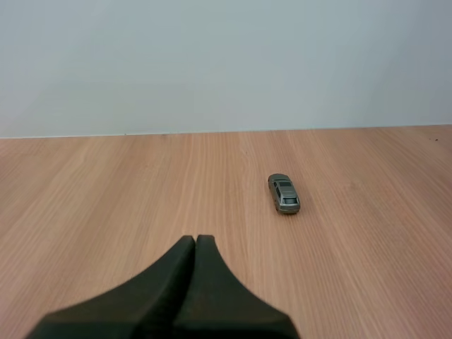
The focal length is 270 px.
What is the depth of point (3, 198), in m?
0.35
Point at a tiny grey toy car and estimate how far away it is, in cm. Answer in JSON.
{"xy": [281, 187], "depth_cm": 32.0}
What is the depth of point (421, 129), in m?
0.47
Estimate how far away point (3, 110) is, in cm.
46.3
